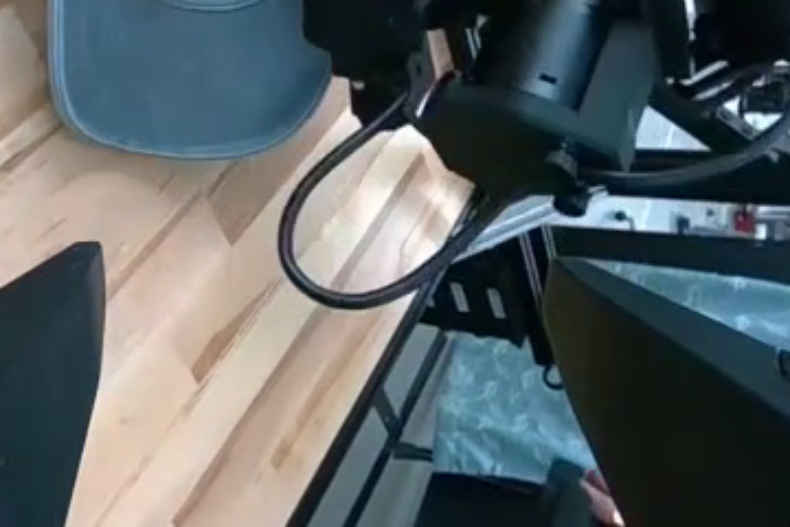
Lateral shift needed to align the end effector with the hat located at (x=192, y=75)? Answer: 6.6 centimeters to the left
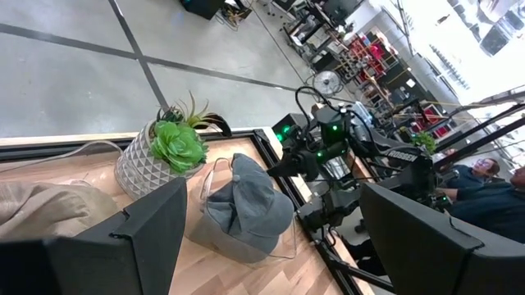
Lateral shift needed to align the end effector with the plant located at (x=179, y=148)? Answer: 16.2 centimeters to the left
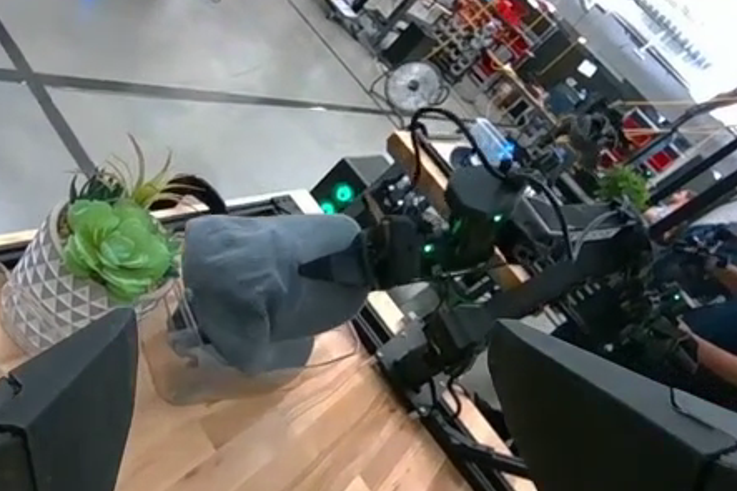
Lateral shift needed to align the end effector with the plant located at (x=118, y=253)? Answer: 16.4 centimeters to the left
